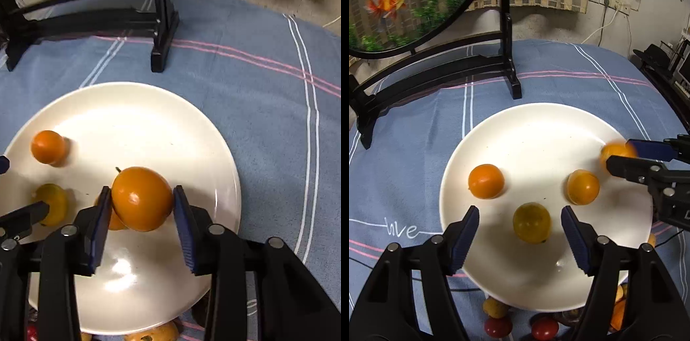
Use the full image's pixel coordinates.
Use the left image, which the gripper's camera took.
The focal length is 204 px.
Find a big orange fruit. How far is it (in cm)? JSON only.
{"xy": [141, 198], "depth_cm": 10.3}
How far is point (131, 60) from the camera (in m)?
0.298
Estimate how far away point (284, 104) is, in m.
0.199
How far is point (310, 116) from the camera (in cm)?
18.2
